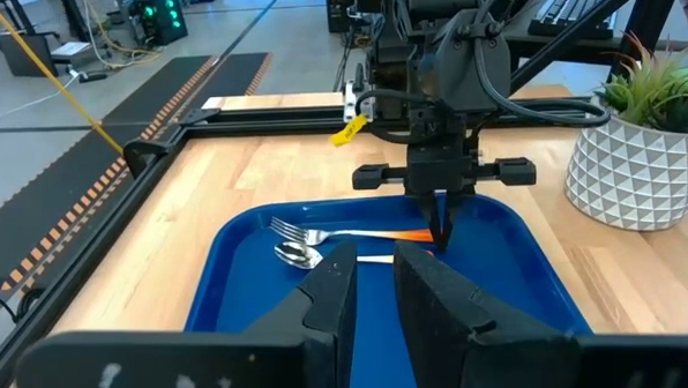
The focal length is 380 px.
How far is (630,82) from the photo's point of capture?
15.57 inches

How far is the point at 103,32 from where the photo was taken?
3.812 meters

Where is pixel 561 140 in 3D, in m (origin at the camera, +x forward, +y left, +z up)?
(0.599, -0.348, 0.086)

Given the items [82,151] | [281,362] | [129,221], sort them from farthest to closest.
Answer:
1. [82,151]
2. [129,221]
3. [281,362]

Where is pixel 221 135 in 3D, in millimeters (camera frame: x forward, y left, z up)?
(662, 219, 103)

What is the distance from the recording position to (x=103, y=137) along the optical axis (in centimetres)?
247.4

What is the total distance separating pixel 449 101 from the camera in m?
0.301

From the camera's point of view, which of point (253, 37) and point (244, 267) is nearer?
point (244, 267)

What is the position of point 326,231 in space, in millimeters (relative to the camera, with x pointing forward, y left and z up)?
(449, 22, -45)

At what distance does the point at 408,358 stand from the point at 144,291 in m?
0.285

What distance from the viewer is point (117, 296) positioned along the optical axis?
395mm

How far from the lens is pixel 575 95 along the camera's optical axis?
2.315 feet

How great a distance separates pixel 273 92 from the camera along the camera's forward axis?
2.899 m

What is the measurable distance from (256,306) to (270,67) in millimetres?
3268

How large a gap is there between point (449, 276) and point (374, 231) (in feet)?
1.195

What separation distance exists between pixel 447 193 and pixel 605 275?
7.23 inches

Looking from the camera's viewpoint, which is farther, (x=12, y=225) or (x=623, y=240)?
(x=12, y=225)

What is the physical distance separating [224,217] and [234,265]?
92 mm

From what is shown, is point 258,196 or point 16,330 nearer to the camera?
point 16,330

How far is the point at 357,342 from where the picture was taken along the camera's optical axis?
338 millimetres

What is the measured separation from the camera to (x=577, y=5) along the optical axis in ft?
2.841

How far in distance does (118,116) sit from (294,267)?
2.919 metres

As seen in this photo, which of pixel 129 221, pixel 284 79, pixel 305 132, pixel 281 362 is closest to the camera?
pixel 281 362
